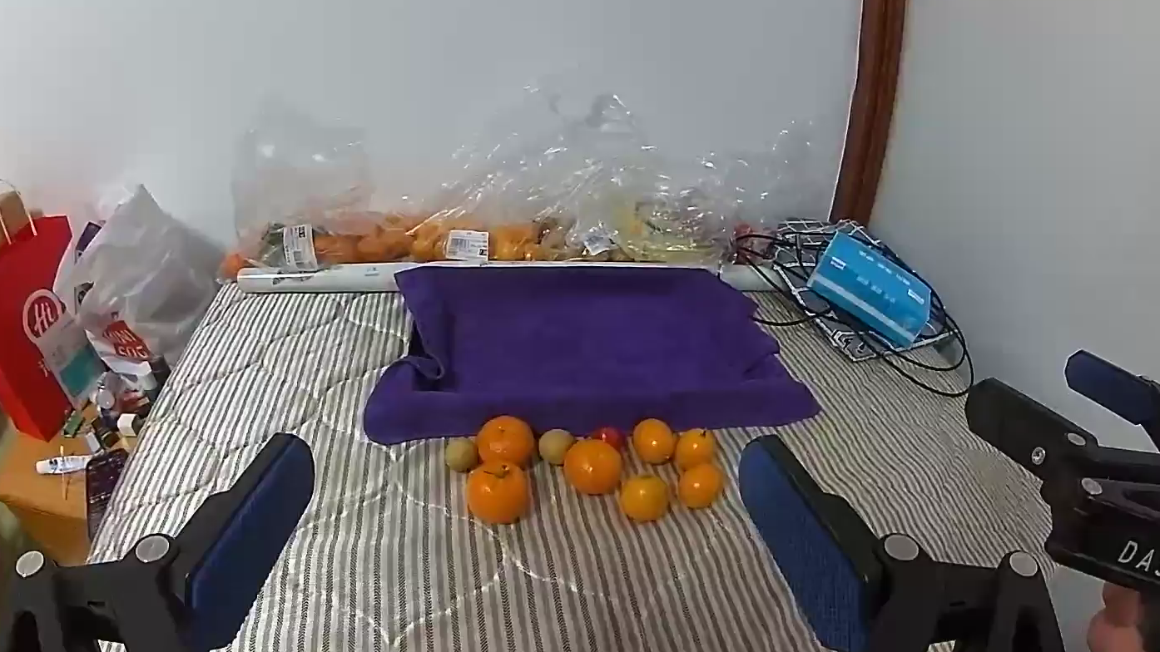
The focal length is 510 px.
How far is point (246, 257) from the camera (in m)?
0.539
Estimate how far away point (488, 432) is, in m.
0.363
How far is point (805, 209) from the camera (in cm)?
78.5
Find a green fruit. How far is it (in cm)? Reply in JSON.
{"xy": [460, 451], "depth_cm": 35.9}
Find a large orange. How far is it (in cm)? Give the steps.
Position in the image: (506, 437)
Opposite edges: (476, 436), (535, 443)
Size in pixels = √((535 - 476)² + (443 - 436)²) = 59 px
Real size ≈ 4.3 cm
Depth = focal length × real size / size in pixels = 510 × 4.3 / 59 = 37.2 cm
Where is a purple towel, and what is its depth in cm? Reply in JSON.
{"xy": [557, 347], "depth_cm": 49.4}
